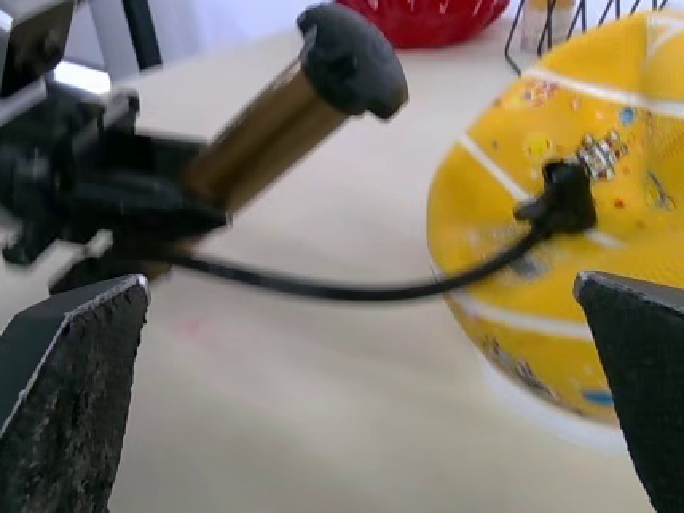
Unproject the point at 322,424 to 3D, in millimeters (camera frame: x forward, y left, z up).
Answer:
(293, 9, -79)

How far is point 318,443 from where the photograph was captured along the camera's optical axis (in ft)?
0.93

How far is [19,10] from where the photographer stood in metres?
0.21

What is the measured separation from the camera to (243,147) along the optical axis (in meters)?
0.23

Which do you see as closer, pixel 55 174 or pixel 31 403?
pixel 31 403

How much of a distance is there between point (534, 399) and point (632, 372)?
0.22 metres

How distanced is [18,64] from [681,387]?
0.789 ft

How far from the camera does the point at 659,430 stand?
0.274 ft

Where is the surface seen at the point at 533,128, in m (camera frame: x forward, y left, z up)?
(0.289, -0.086, 0.058)

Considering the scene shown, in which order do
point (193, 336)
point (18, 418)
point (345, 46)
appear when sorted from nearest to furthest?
point (18, 418), point (345, 46), point (193, 336)

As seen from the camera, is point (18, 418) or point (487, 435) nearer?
point (18, 418)

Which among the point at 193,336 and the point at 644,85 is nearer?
the point at 644,85

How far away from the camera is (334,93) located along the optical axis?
7.96 inches

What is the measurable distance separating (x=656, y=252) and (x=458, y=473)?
0.392 feet

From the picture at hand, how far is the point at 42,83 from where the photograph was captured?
0.26 m

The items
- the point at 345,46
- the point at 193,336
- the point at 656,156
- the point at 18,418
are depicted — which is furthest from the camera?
the point at 193,336

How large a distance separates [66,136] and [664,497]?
0.24 meters

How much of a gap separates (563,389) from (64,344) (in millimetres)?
214

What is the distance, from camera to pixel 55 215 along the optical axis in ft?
0.81

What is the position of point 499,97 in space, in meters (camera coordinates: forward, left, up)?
(0.305, -0.075, 0.076)

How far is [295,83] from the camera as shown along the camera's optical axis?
0.21 metres

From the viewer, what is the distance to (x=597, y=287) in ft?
0.33
